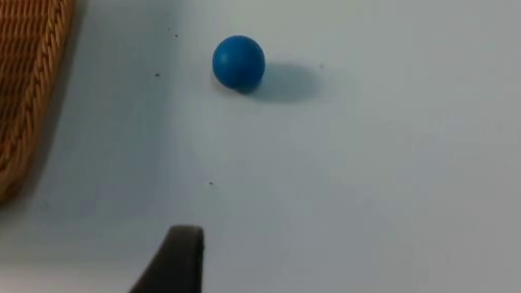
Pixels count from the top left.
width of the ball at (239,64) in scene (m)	0.039
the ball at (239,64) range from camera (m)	0.462
